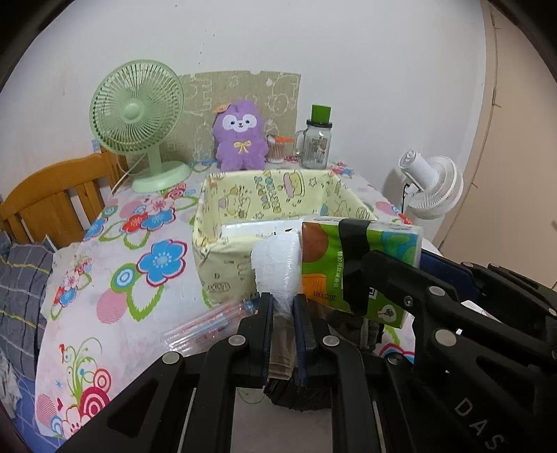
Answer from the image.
> Find the distance between the point at 361,335 and the camera.
1. 2.4 in
2. 4.1 in
3. 7.0 in
4. 11.8 in
3.
> Find the distance between the point at 442,217 and the camera.
1. 28.6 in
2. 41.5 in
2.
> Find the distance between the point at 266,369 and the camera.
1. 5.0 in
2. 2.7 in
3. 1.5 in
2.
> Find the distance between the point at 276,305 and the camera.
1. 13.0 in
2. 7.9 in
3. 4.8 in
4. 21.4 in
3.
> Find the distance between the point at 449,238 and the camera.
1. 79.8 in
2. 40.9 in
2.
